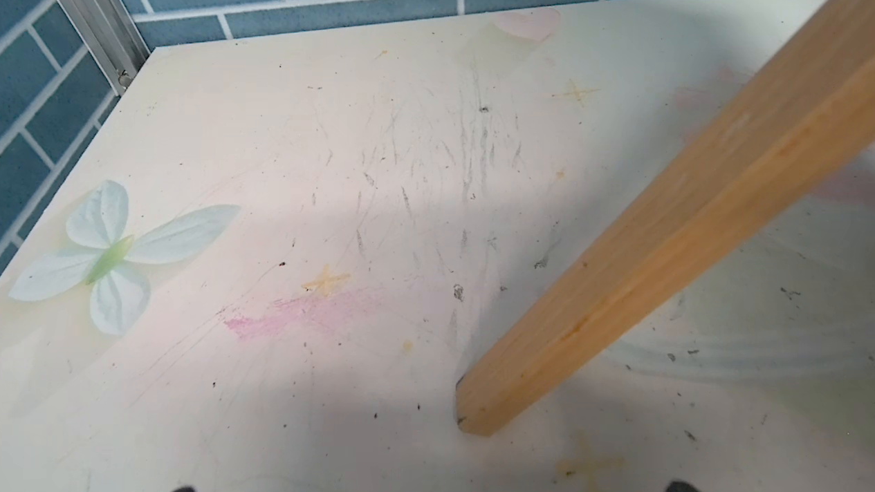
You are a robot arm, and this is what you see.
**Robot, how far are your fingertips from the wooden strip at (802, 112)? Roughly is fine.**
0.09 m from the fingertips.

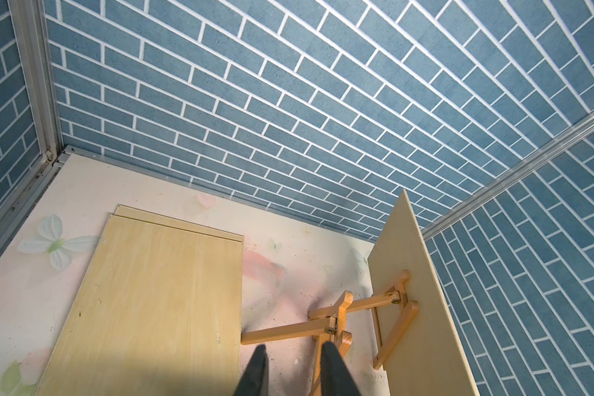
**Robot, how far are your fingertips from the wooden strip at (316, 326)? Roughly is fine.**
0.37 m from the fingertips.

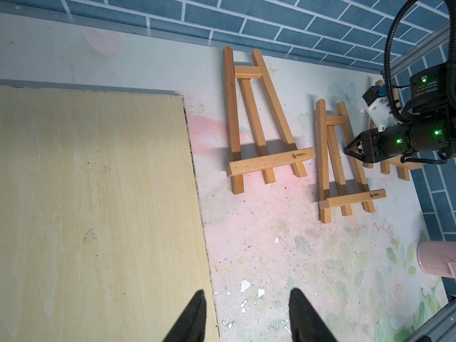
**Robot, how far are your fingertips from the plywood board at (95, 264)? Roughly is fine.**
0.27 m from the fingertips.

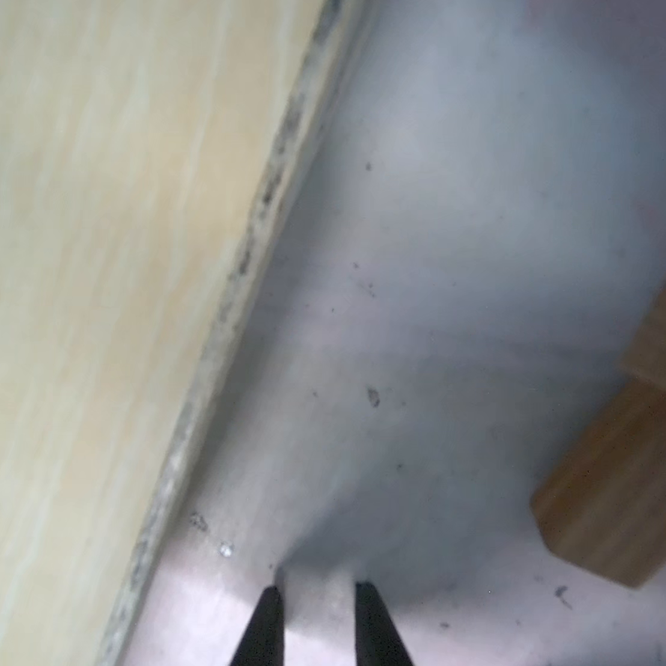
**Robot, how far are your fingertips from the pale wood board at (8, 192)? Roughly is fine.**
0.10 m from the fingertips.

